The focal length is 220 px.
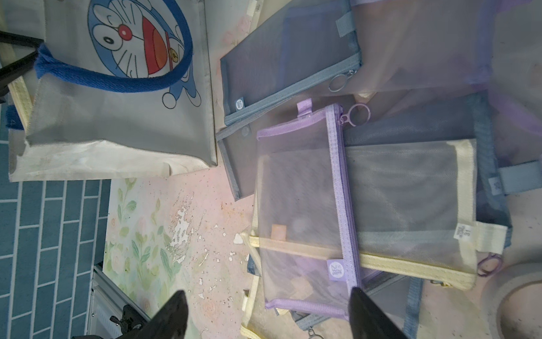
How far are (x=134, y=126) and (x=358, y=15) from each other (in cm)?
31.7

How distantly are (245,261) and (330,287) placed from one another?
16.2 centimetres

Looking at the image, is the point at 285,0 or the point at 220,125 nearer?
the point at 285,0

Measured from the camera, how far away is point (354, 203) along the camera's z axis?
24.5 cm

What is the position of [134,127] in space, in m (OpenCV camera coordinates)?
(-0.186, -0.052, 0.291)

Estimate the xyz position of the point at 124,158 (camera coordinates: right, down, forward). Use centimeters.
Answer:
(-21.2, -1.5, 31.0)

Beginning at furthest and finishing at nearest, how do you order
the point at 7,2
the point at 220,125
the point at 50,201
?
the point at 50,201, the point at 220,125, the point at 7,2

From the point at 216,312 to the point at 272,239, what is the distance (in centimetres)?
21.2

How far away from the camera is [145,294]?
0.497 m

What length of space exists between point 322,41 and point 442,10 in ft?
0.398

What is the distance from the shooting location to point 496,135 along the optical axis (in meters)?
0.221

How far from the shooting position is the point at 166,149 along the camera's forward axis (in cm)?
32.5

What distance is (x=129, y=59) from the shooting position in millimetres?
286

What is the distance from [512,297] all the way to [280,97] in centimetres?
30.6

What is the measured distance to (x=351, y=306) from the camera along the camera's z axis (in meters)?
0.091

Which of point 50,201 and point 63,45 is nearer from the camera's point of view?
point 63,45

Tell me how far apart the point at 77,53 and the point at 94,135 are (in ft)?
0.274

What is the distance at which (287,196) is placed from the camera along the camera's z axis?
0.271m

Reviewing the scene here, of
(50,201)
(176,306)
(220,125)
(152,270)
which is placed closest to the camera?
(176,306)

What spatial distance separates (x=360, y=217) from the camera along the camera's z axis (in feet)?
0.792

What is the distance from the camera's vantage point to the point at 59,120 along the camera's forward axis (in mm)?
226

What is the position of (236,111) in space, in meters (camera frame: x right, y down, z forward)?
(-0.058, -0.089, 0.364)

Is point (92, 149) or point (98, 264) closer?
point (92, 149)
